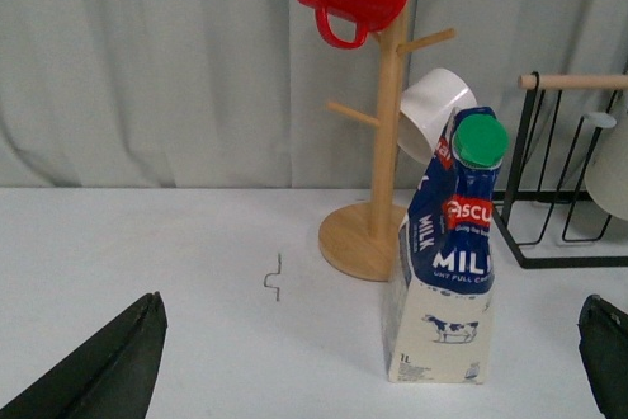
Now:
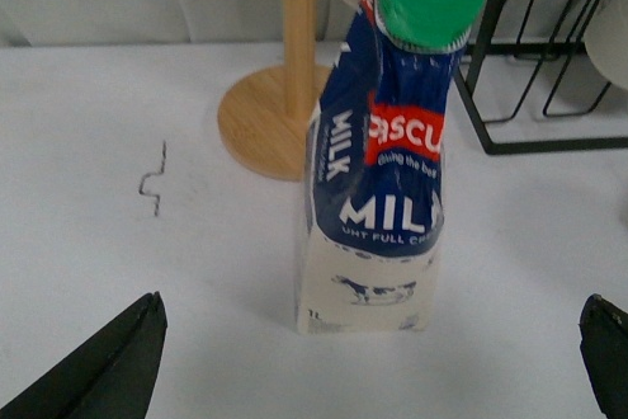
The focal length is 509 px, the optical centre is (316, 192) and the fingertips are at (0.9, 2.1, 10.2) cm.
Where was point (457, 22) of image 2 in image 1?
[496, 154]
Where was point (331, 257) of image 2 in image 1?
[424, 298]
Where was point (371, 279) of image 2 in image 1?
[449, 315]
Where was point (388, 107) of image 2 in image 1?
[461, 198]
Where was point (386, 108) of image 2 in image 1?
[460, 199]
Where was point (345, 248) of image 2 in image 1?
[434, 288]
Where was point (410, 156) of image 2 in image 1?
[473, 227]
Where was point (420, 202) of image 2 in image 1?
[480, 254]
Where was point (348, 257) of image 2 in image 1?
[435, 295]
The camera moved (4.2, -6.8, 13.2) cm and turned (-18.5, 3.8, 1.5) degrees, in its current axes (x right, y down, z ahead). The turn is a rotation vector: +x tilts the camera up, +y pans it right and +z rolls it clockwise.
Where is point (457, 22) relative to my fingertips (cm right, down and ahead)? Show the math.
Same point in image 1: (496, 154)
Lens distortion: small
Corrected for the turn = (496, 154) rotated by (18.5, -3.8, -1.5) degrees = (468, -24)
Shift in y = -24 − 22 = -46 px
Pixels from centre = -24 − 192 = -216 px
Depth = (focal length × move down − pixels from centre × move ahead) / shift = (509 × (-6.8) − (-216) × 13.2) / (-46) = (-3461.2 − (-2851.2)) / (-46) = -610 / (-46) = 13.3 cm
Right of the camera = (x − centre x) × depth / focal length = (457 − 316) × 13.3 / 509 = 3.7 cm
Down from the camera = (y − centre y) × depth / focal length = (22 − 192) × 13.3 / 509 = -4.4 cm
From the fingertips = (right, down, depth) − fingertips = (3.7, -4.4, 13.3) − (0.9, 2.1, 10.2) = (2.8, -6.5, 3.1) cm
If I closed now, would that point be between the fingertips? no
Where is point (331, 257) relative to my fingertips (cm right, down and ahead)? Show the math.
Same point in image 1: (424, 298)
Lens distortion: small
Corrected for the turn = (424, 298) rotated by (18.5, -3.8, -1.5) degrees = (388, 129)
Shift in y = 129 − 257 = -128 px
Pixels from centre = 129 − 192 = -63 px
Depth = (focal length × move down − pixels from centre × move ahead) / shift = (509 × (-6.8) − (-63) × 13.2) / (-128) = (-3461.2 − (-831.6)) / (-128) = -2629.6 / (-128) = 20.5 cm
Right of the camera = (x − centre x) × depth / focal length = (331 − 316) × 20.5 / 509 = 0.6 cm
Down from the camera = (y − centre y) × depth / focal length = (257 − 192) × 20.5 / 509 = 2.6 cm
From the fingertips = (right, down, depth) − fingertips = (0.6, 2.6, 20.5) − (0.9, 2.1, 10.2) = (-0.3, 0.5, 10.3) cm
If I closed now, would that point be between the fingertips? no
